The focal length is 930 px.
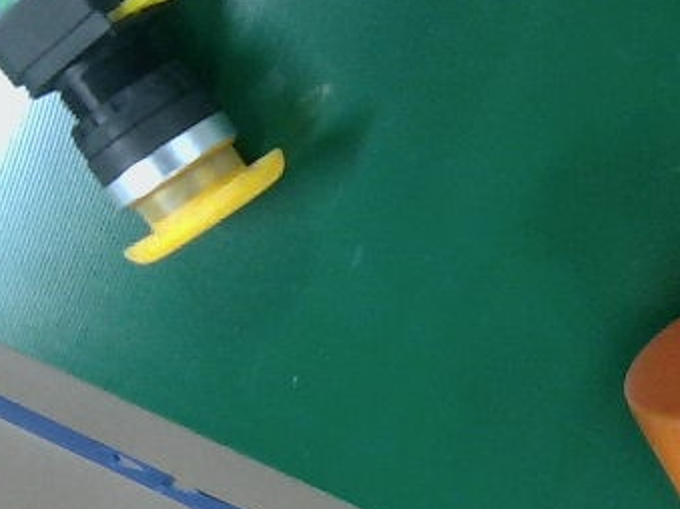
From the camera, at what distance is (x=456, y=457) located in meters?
0.225

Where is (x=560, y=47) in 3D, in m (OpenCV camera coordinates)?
(0.043, -0.040, 0.181)

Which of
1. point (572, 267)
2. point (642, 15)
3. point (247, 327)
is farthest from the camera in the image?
point (247, 327)

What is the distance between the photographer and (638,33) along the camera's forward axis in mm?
176

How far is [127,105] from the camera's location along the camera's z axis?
18.3cm

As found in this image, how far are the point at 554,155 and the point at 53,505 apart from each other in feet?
0.860

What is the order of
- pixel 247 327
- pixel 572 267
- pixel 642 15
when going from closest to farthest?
pixel 642 15
pixel 572 267
pixel 247 327

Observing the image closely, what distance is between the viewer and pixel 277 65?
198 millimetres

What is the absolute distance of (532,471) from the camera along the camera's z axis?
0.726 feet

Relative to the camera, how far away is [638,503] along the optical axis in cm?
21.8

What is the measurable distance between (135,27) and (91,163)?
28mm

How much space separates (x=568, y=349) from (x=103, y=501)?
0.723 ft

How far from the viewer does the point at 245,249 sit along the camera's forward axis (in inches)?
8.54

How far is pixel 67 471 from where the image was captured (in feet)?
1.171

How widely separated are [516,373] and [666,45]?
80 millimetres

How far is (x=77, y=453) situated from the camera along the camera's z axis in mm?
352

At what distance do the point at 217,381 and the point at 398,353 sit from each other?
47mm

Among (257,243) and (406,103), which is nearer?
(406,103)

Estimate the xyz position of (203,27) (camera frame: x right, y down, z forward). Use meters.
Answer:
(-0.028, -0.047, 0.199)

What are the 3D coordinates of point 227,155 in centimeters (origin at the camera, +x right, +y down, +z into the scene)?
(-2.2, -2.0, 19.1)

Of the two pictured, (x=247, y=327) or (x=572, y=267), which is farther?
(x=247, y=327)

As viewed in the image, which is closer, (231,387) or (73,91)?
(73,91)
